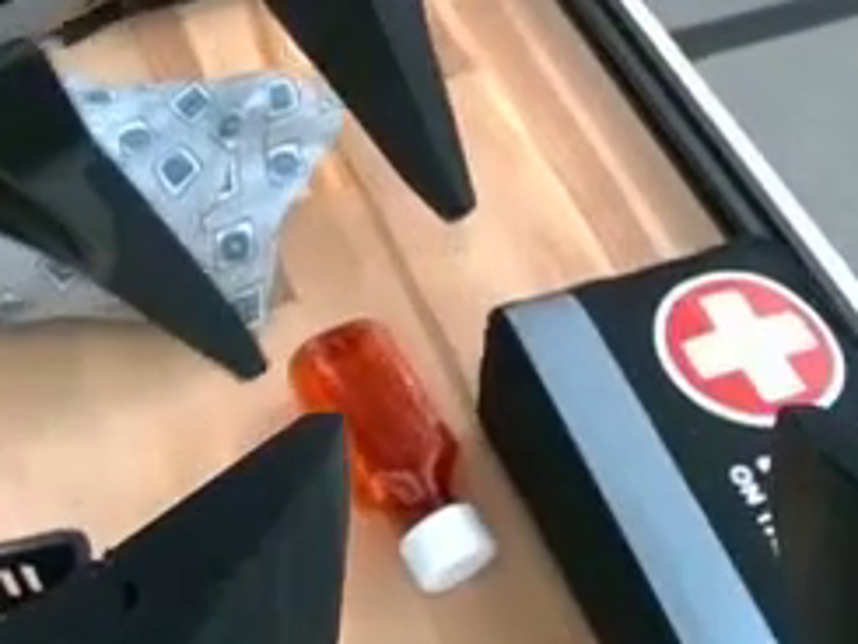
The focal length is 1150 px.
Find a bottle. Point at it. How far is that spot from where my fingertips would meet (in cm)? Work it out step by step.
Where the fingertips would meet: at (593, 475), depth ≈ 10.9 cm
Bottle: at (355, 379), depth ≈ 43.1 cm
Ahead = object depth - fingertip depth = 43.1 - 10.9 = 32.2 cm
Right of the fingertips ≈ -5.8 cm
Down from the fingertips ≈ 1.9 cm
Total distance = √(ahead² + right² + down²) = √(32.2² + (-5.8)² + 1.9²) = 32.8 cm
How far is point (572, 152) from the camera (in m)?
0.534
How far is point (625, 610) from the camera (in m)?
0.360
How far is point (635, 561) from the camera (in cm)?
34.8
